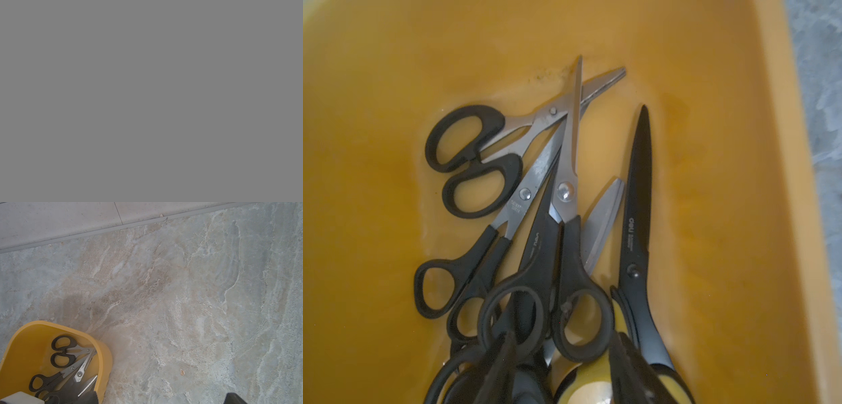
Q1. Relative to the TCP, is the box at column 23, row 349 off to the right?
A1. nope

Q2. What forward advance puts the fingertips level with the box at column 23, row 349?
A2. 128mm

